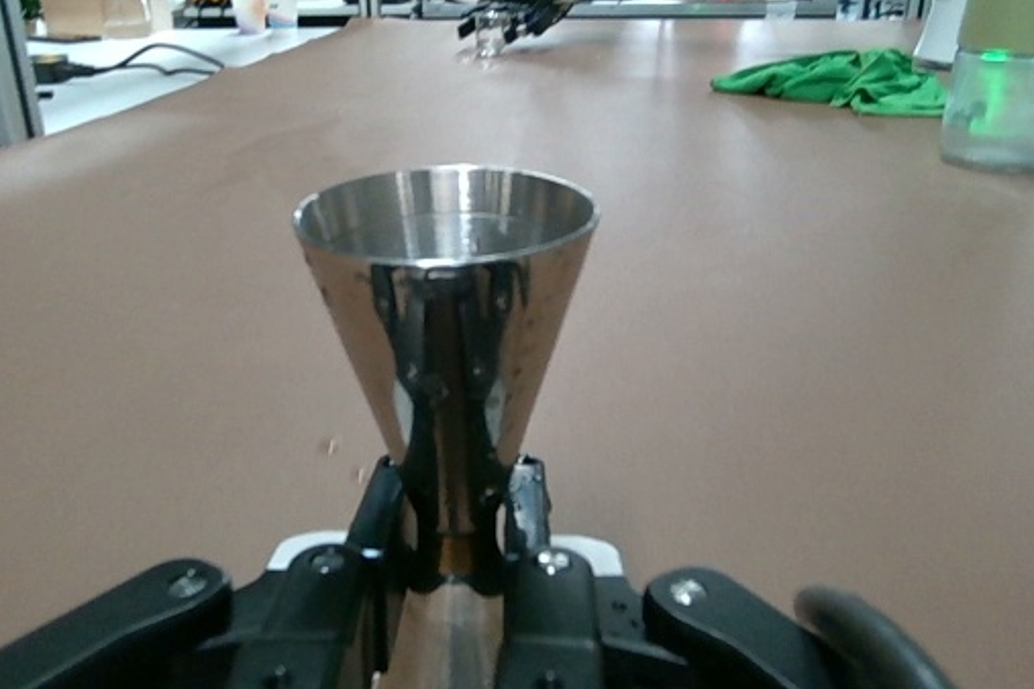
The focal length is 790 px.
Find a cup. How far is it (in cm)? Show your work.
Location: (1002, 102)
Edges: (990, 169), (1013, 53)
Span in pixels = sqrt((1013 - 990)**2 + (169 - 53)**2) = 118 px
Real span ~ 8.4 cm
Distance = focal length * real span / span in pixels = 790 * 8.4 / 118 = 56.2 cm
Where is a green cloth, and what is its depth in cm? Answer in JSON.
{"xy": [880, 82], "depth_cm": 81.6}
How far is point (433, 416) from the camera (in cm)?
12.0
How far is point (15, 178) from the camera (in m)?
0.582
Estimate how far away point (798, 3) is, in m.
2.236
